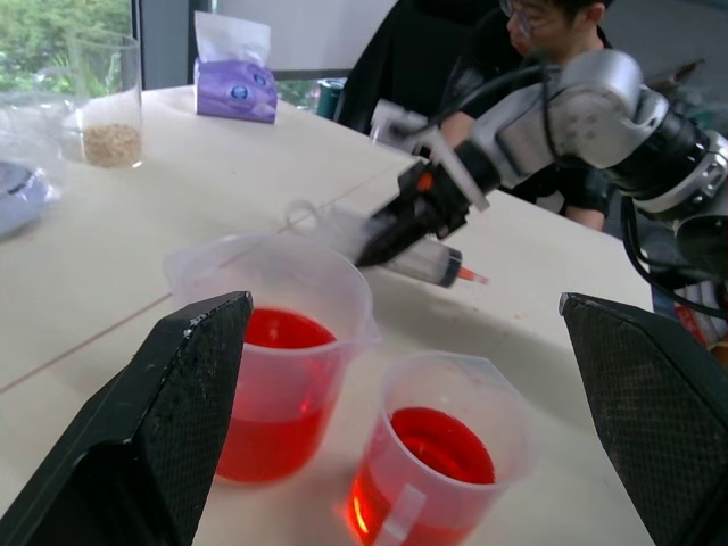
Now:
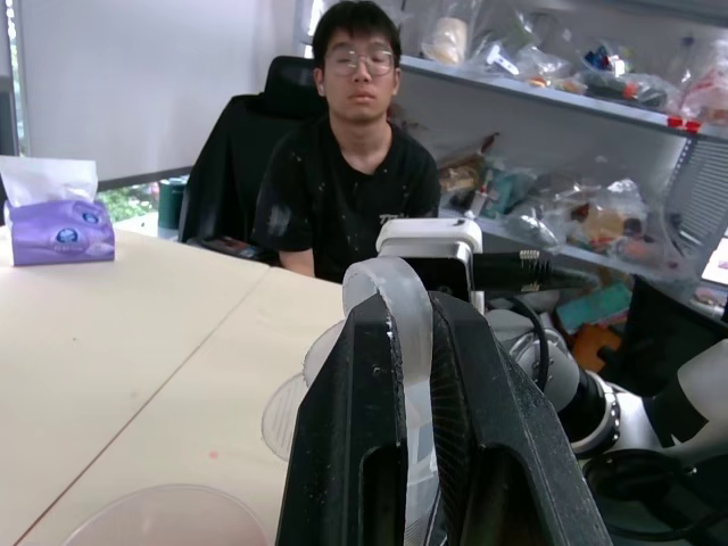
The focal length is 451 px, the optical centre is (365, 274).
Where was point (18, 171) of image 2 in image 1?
[209, 27]
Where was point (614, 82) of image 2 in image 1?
out of view
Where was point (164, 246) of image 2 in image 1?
[318, 121]
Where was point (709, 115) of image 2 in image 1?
out of view
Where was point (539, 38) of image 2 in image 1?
out of view
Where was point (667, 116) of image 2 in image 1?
out of view
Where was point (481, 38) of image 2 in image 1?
out of view
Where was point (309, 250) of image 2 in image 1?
hidden
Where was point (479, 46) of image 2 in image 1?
out of view
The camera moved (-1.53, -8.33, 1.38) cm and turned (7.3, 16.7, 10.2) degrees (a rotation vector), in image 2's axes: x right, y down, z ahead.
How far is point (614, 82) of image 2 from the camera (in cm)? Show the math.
Same point in image 1: out of view, so can't triangulate
Depth ≈ 137.4 cm
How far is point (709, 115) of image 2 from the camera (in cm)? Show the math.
Same point in image 1: out of view, so can't triangulate
Depth ≈ 135.1 cm
